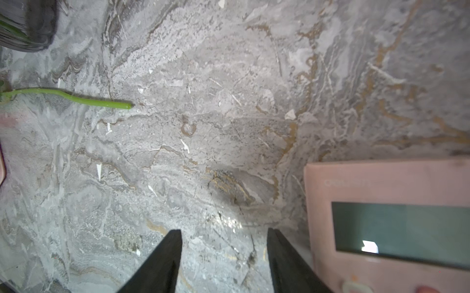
Measured only along the gripper's pointing direction, how far away from the fingertips is the marble at x=203, y=157 in inches? Answer in JSON.
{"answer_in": 1.9}
Robot, how far up or down in your own frame do you need to shift to line up with the marble at x=203, y=157 in inches? Answer in JSON. Count up as positive.
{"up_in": 0.9}
In the left-right direction, how far is the marble at x=203, y=157 from the fingers in inches? Answer in JSON. Count right as positive.
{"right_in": -0.7}
